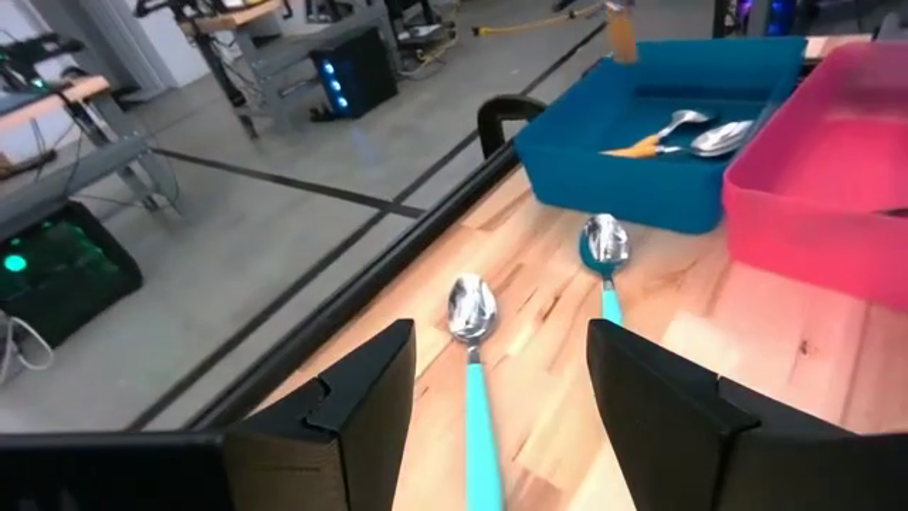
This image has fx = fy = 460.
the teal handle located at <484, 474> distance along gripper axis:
0.10 metres.
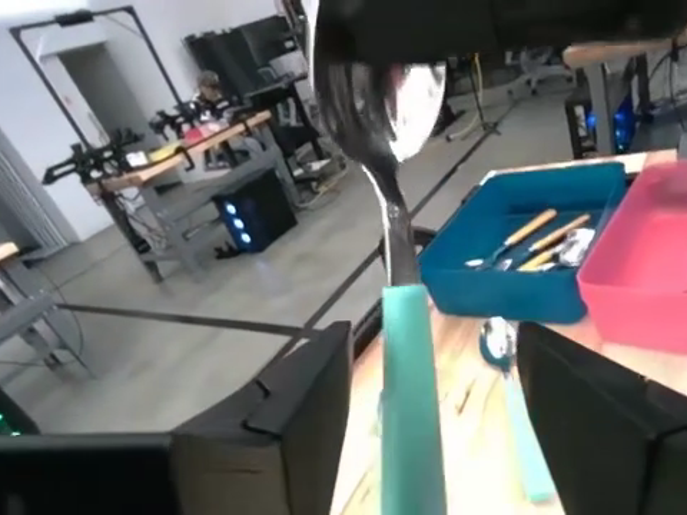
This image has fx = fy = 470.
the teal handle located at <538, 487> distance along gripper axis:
0.14 metres.
